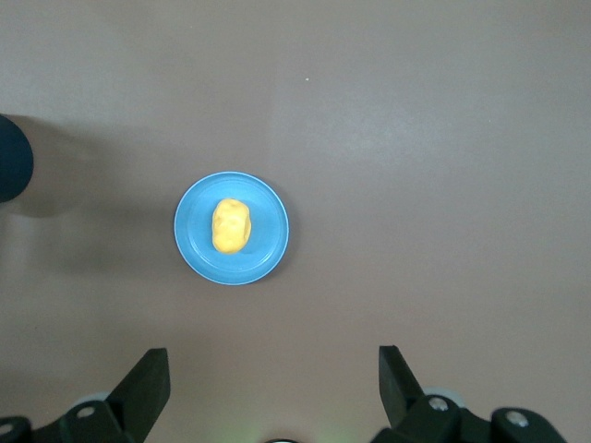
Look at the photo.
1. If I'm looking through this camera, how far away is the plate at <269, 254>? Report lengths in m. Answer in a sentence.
The z-distance from the camera to the plate at <269, 254> is 0.638 m.
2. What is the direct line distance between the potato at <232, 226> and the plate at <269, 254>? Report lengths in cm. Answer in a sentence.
Going straight from the potato at <232, 226> to the plate at <269, 254> covers 9.0 cm.
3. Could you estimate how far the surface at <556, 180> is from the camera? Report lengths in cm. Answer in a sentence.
The surface at <556, 180> sits 61.2 cm from the camera.
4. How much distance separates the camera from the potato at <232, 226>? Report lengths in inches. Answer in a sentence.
The camera sees the potato at <232, 226> at a depth of 23.2 in.
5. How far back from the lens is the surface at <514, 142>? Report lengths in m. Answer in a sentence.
The z-distance from the camera to the surface at <514, 142> is 0.605 m.
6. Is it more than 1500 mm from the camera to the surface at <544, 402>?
No
